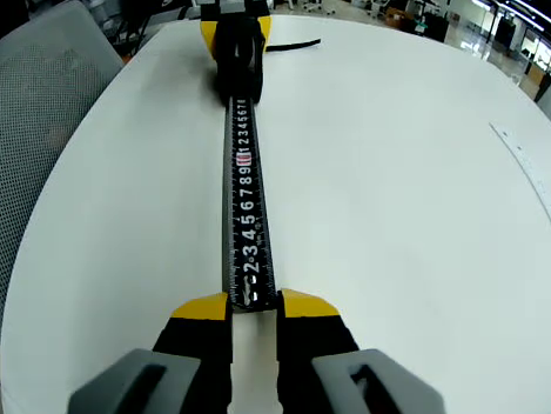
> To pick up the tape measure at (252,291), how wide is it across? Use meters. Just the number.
0.024
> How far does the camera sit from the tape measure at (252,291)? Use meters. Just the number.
0.111
